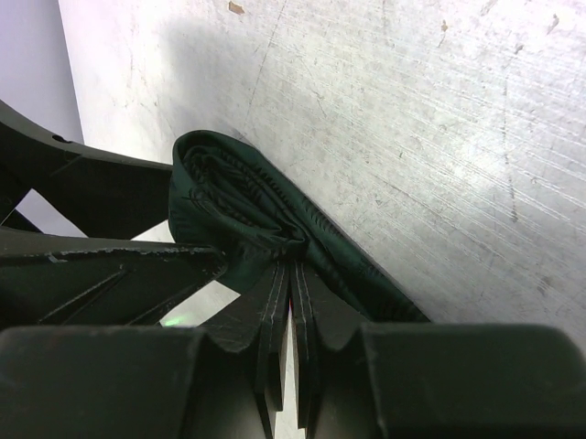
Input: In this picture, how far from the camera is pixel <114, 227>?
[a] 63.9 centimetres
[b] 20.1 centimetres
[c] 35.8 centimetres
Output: [b]
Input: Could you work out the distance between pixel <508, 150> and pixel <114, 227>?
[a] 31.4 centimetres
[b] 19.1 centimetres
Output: [b]
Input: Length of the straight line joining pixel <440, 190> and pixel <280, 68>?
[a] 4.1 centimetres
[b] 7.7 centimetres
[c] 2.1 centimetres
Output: [b]
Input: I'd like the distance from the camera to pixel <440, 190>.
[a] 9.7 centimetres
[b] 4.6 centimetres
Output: [a]
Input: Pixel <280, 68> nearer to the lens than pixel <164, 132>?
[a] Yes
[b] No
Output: [a]
